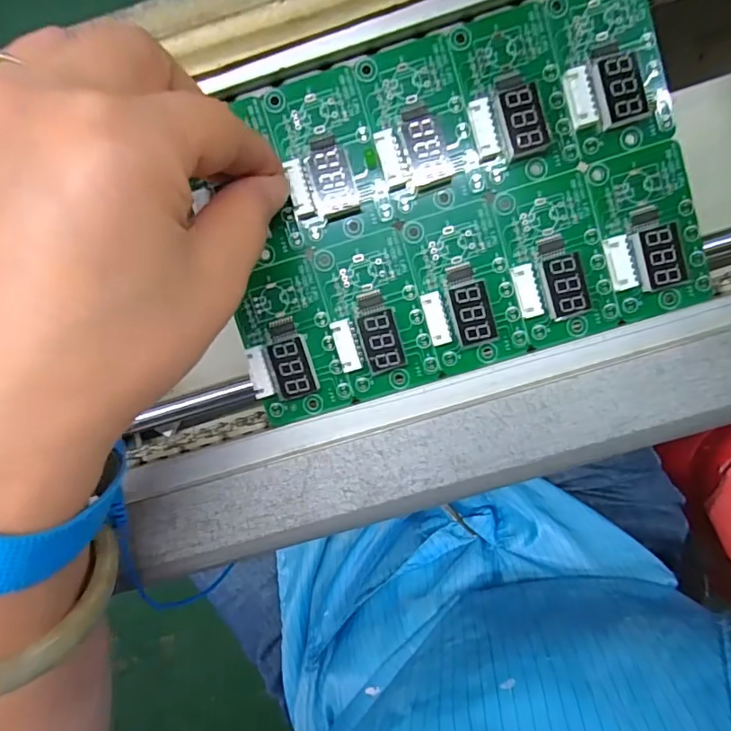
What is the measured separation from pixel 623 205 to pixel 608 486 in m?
0.232

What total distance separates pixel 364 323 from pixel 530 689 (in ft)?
0.479

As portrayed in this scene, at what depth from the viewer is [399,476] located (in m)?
0.195

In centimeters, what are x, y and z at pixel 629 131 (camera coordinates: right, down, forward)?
(10.0, -8.8, 18.6)

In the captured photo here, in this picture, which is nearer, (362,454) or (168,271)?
(168,271)

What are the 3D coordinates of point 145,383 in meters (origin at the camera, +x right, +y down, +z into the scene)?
(-0.055, 0.005, 0.128)

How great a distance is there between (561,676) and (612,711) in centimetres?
1.9

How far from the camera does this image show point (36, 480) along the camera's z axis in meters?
0.120

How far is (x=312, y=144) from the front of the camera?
0.193 m

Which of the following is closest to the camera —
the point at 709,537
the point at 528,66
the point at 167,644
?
the point at 528,66

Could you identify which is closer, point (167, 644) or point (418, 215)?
point (418, 215)

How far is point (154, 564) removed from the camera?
206 mm

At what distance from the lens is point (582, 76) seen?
7.09 inches

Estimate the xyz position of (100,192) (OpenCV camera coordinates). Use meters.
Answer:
(-0.057, -0.037, 0.110)

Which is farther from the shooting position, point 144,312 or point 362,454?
point 362,454

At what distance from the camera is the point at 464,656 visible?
0.205 meters

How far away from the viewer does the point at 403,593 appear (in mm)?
323

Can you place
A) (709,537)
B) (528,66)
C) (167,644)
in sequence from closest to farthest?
(528,66) < (709,537) < (167,644)

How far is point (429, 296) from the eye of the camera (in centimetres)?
19.4

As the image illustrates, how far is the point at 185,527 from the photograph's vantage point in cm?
20.4

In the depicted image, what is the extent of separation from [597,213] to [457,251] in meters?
0.055

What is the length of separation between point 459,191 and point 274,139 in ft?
0.243

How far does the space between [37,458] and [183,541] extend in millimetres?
100
